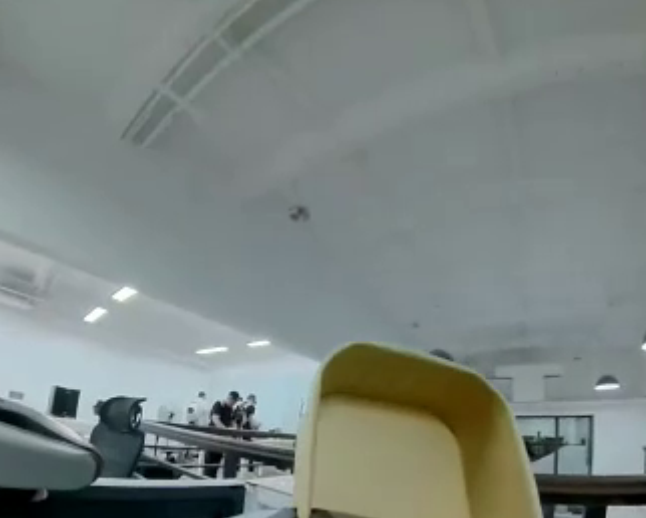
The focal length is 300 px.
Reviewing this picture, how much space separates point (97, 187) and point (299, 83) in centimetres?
186.6

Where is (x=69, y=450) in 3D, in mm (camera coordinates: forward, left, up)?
(125, 158, -104)

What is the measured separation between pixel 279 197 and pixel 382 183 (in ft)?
3.46

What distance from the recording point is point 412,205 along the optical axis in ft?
10.85

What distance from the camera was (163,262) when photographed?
2.73 metres

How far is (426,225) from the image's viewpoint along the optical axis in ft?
11.38

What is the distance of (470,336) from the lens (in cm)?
490.8

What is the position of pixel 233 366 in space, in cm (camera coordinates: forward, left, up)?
(546.9, 175.8, -202.0)

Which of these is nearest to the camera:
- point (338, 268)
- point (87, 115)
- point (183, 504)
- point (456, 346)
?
point (183, 504)

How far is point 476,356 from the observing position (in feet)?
17.61

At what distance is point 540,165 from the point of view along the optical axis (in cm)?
269.1

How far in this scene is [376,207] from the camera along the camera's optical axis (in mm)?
3375

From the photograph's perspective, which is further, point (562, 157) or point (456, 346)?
point (456, 346)

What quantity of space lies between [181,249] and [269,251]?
97.3 cm

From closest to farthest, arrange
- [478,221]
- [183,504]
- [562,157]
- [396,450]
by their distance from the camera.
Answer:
1. [396,450]
2. [183,504]
3. [562,157]
4. [478,221]

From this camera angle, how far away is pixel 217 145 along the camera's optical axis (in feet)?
9.30

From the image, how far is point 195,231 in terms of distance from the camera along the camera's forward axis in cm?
291.9

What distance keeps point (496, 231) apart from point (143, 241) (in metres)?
3.67

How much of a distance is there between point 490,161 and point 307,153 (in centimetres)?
170.6

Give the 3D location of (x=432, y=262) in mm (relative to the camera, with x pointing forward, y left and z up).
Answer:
(3848, -1391, 2)

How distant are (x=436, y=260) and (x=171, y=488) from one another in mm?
3896

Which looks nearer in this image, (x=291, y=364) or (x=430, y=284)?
(x=430, y=284)

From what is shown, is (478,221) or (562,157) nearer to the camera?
(562,157)
